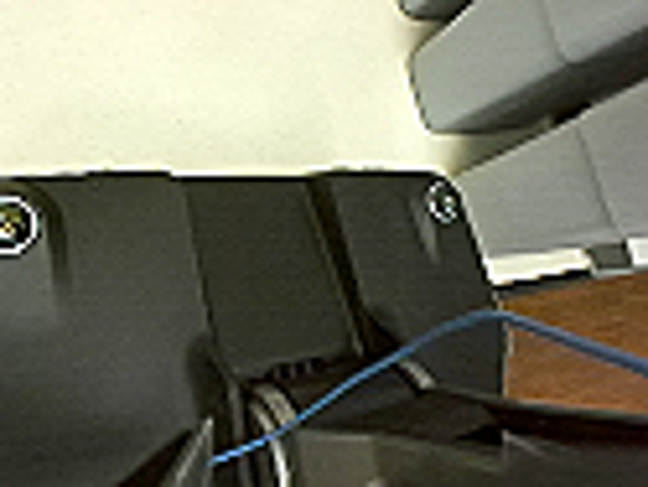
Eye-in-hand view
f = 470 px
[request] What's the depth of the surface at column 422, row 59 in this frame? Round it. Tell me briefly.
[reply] Along the camera's viewing axis, the surface at column 422, row 59 is 1.02 meters out.
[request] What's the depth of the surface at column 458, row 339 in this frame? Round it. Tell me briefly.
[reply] Along the camera's viewing axis, the surface at column 458, row 339 is 0.63 meters out.
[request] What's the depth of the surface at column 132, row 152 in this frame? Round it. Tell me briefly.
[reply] Along the camera's viewing axis, the surface at column 132, row 152 is 0.78 meters out.
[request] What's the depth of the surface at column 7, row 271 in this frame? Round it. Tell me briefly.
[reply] Along the camera's viewing axis, the surface at column 7, row 271 is 0.40 meters out.
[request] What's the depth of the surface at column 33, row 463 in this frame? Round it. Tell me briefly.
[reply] Along the camera's viewing axis, the surface at column 33, row 463 is 0.37 meters out.
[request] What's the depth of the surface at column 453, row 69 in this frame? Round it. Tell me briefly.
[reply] Along the camera's viewing axis, the surface at column 453, row 69 is 0.97 meters out.
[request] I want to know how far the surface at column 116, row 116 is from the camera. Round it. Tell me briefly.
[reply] In this image, the depth of the surface at column 116, row 116 is roughly 0.77 meters.
